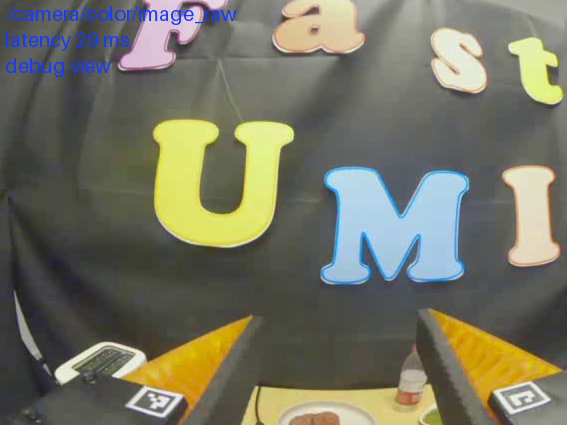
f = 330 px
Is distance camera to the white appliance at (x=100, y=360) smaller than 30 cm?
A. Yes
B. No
B.
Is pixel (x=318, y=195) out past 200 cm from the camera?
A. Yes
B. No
B.
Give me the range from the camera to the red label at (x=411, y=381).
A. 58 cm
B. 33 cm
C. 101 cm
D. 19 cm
A.
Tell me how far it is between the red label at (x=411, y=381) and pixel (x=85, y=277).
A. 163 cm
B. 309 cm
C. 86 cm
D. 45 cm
C.
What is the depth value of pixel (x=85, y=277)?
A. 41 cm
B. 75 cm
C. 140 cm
B.
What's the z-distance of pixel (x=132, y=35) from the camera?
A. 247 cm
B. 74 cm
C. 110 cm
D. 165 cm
B.
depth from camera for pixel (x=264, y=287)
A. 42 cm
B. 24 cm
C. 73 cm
C.
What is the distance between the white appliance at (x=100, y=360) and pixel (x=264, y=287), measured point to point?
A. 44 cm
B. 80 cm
A.
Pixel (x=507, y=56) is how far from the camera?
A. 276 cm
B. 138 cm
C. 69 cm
C.
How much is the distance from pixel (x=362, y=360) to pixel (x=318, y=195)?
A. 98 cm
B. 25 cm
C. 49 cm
C.
